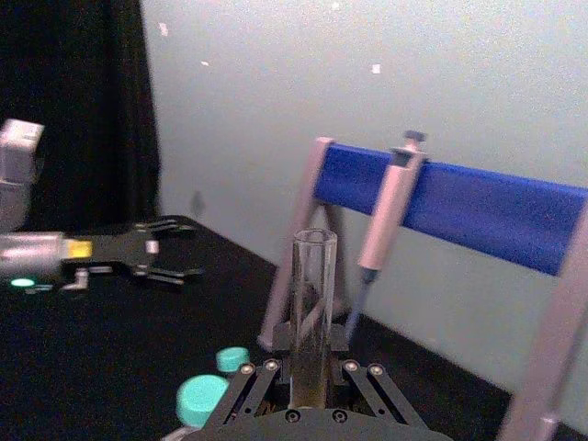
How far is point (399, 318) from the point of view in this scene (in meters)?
0.527

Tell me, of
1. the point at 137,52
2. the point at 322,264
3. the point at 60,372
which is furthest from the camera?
the point at 137,52

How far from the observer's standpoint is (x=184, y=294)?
58.4 cm

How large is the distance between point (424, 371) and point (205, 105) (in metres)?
0.668

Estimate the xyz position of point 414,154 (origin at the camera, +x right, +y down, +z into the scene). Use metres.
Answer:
(0.112, -0.060, 0.328)

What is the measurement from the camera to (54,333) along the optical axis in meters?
0.472

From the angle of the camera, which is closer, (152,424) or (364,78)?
(152,424)

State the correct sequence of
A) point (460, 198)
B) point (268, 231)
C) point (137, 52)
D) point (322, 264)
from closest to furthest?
point (322, 264)
point (460, 198)
point (268, 231)
point (137, 52)

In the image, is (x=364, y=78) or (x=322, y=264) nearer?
(x=322, y=264)

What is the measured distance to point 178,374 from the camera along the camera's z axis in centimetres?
41.7

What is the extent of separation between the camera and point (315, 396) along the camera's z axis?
0.467 feet

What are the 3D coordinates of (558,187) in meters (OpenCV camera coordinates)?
(0.202, -0.025, 0.271)

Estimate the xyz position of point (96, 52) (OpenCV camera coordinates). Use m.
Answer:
(-0.480, -0.413, 0.880)

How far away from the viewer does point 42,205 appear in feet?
2.893

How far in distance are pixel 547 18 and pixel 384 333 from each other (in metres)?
0.416

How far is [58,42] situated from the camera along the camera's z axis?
2.714 feet

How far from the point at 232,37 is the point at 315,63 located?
0.223 meters

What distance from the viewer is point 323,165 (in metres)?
0.432

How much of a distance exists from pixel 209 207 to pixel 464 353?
0.613 meters

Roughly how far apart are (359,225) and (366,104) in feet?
0.585

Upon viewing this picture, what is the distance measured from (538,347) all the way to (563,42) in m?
0.283

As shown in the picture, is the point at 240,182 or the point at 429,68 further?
the point at 240,182

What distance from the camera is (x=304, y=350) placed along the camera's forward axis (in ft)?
0.453
